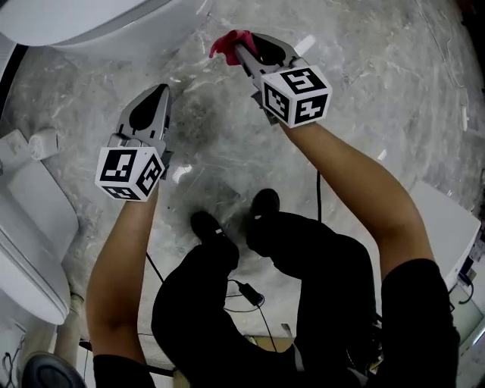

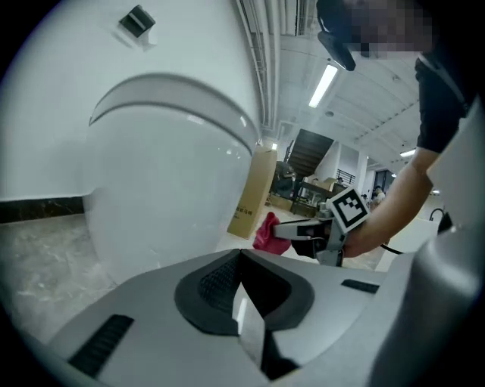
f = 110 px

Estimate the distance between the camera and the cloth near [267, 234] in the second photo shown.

The distance from the camera to the cloth near [267, 234] in the second photo shown is 21.4 centimetres.

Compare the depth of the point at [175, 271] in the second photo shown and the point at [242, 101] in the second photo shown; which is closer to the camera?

Comparing the point at [175, 271] in the second photo shown and the point at [242, 101] in the second photo shown, the smaller distance from the camera belongs to the point at [175, 271] in the second photo shown.

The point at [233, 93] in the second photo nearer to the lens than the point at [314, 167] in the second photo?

yep

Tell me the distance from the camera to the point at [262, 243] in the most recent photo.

The distance between the camera and the point at [262, 243] in the most recent photo comes out to 20.4 centimetres.

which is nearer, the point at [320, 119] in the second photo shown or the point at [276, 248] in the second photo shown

Of the point at [276, 248] in the second photo shown and the point at [320, 119] in the second photo shown, the one nearer the lens is the point at [276, 248] in the second photo shown.

